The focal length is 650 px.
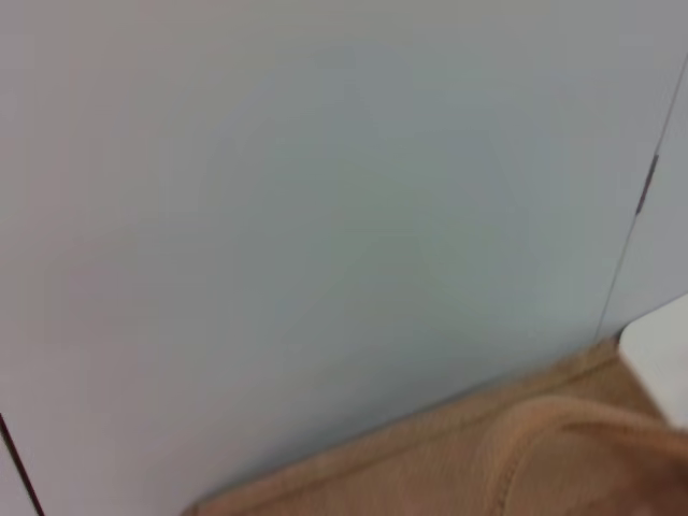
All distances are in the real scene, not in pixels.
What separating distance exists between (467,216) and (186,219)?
0.159m

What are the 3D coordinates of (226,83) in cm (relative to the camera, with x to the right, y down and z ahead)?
(-4.1, -6.6, 24.4)

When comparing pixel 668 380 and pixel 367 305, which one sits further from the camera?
pixel 668 380

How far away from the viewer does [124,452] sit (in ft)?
1.024

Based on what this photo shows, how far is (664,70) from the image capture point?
37.8cm

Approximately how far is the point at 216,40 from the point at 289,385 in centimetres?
18.6

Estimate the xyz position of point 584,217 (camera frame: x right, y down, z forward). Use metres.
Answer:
(0.155, -0.027, 0.413)

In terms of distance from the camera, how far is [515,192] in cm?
36.5

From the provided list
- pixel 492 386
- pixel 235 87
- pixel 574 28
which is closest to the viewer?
pixel 235 87

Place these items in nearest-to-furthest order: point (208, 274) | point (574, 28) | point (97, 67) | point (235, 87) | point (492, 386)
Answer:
point (97, 67) < point (235, 87) < point (208, 274) < point (574, 28) < point (492, 386)

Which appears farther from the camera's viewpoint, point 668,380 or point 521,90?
point 668,380

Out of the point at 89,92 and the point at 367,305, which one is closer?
the point at 89,92

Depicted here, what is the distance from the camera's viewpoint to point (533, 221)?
1.275 ft

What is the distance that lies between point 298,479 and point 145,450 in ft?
0.284

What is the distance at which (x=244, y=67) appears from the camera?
0.800ft

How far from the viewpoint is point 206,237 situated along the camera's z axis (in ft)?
0.899

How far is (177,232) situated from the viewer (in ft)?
0.871

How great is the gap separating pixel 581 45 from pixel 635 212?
0.505ft

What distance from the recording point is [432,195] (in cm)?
33.2

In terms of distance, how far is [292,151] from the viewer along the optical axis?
0.899 ft

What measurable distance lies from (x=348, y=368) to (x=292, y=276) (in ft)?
0.272

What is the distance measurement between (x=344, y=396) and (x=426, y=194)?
0.424 ft

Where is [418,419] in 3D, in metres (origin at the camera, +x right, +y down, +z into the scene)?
(0.054, 0.104, 0.432)
